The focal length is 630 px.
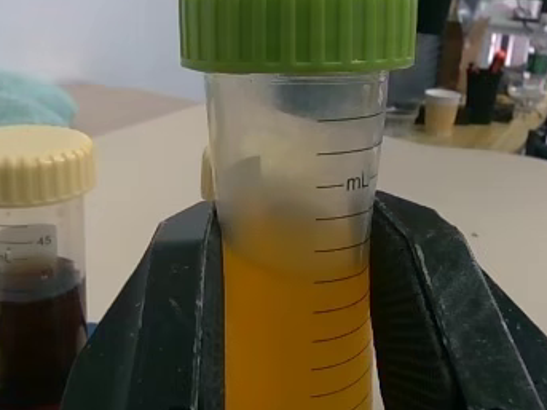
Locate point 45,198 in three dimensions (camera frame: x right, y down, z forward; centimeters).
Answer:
(-5.5, -0.1, 14.8)

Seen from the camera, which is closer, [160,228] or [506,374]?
[506,374]

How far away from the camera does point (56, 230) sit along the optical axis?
156 mm

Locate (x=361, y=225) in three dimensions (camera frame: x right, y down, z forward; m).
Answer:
(0.012, 0.003, 0.090)

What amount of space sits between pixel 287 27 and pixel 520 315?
0.136ft

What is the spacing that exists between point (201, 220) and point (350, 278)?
0.023 meters

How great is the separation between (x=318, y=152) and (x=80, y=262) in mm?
107

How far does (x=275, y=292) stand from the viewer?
91 mm

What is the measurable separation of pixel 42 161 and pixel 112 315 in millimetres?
88

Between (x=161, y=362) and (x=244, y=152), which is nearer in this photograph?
(x=161, y=362)

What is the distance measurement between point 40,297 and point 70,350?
2.0cm

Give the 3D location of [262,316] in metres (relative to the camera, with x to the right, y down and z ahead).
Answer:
(-0.002, 0.016, 0.093)

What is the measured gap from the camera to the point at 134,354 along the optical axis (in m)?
0.063

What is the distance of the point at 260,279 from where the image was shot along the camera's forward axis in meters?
0.091

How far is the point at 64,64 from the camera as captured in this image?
0.796 meters

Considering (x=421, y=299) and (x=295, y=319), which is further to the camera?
(x=295, y=319)

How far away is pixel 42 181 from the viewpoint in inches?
5.78

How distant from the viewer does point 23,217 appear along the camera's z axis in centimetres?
14.9

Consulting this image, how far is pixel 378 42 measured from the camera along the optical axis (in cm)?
7.7

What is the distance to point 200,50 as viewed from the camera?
0.080 m

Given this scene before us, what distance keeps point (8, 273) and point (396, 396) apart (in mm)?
111
